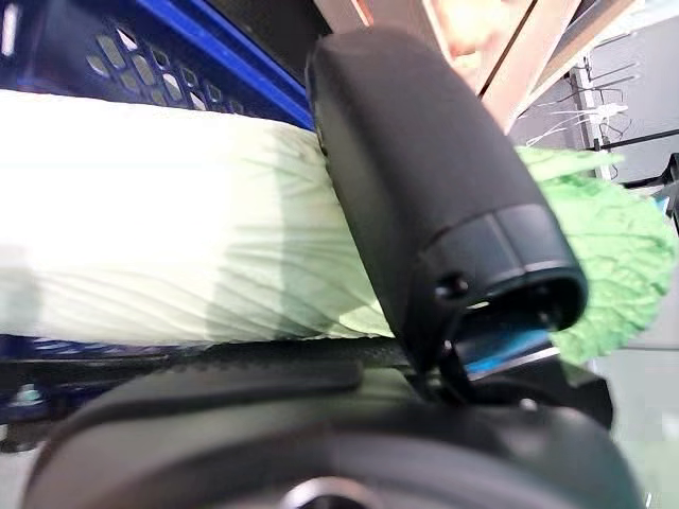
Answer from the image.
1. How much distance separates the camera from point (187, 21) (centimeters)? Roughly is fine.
26 cm
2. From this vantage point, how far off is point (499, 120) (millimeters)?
430 mm
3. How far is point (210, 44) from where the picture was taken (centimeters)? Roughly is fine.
28 cm
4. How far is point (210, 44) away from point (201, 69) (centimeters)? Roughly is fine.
3 cm
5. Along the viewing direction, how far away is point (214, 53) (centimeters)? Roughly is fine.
29 cm
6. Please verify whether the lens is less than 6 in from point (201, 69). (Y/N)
N
